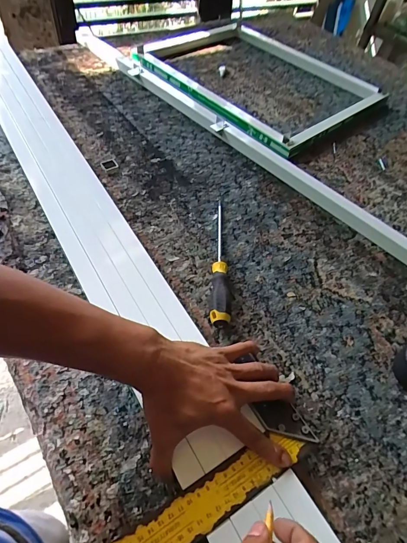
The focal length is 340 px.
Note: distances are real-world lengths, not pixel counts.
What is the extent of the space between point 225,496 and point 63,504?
160 mm

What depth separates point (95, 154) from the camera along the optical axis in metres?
0.658

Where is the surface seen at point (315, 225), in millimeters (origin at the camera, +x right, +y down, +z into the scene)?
(195, -80, 589)

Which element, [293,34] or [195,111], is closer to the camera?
[195,111]

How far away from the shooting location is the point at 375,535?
32.8 cm

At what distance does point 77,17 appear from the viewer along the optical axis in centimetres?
168.5

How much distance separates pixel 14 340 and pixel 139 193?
1.248 feet

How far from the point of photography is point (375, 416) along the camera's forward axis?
398 millimetres

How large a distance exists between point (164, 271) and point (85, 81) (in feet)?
1.982

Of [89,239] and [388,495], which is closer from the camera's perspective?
[388,495]

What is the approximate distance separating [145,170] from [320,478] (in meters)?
0.548

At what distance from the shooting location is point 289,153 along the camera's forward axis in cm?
69.0

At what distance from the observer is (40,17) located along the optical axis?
44.38 inches

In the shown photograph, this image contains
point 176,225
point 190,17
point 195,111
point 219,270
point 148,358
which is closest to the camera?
point 148,358

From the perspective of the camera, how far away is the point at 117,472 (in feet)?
1.120

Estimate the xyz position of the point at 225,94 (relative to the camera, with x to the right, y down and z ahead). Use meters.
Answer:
(0.056, -0.452, 0.864)

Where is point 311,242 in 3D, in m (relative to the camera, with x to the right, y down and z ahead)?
(0.180, -0.049, 0.562)

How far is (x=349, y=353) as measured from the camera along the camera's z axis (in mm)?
444

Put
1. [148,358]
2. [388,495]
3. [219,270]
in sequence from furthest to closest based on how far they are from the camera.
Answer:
[219,270] > [388,495] > [148,358]

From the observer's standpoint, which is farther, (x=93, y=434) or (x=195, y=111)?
(x=195, y=111)

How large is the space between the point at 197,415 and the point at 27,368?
223 millimetres

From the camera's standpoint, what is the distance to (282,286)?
1.653 feet

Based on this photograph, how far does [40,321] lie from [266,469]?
0.840 feet
